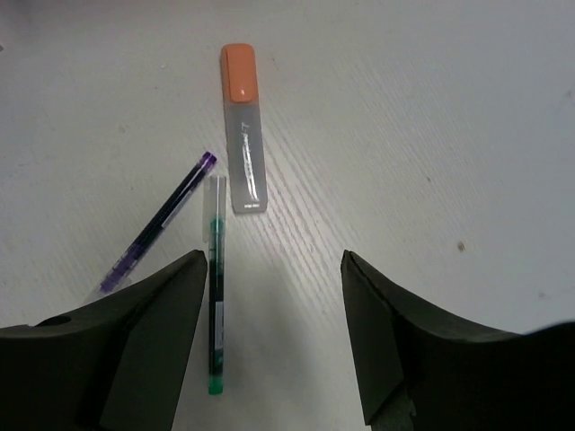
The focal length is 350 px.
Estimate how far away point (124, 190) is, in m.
0.235
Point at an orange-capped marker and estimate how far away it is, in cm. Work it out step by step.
Location: (248, 186)
Edge pixels: (237, 43), (250, 212)
Apparent span = sqrt((250 - 237)**2 + (212 - 43)**2) = 169 px
Physical span ~ 11.7 cm
Depth = focal length * physical span / apparent span = 350 * 11.7 / 169 = 24.2 cm
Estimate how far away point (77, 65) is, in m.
0.240
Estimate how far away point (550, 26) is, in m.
0.289
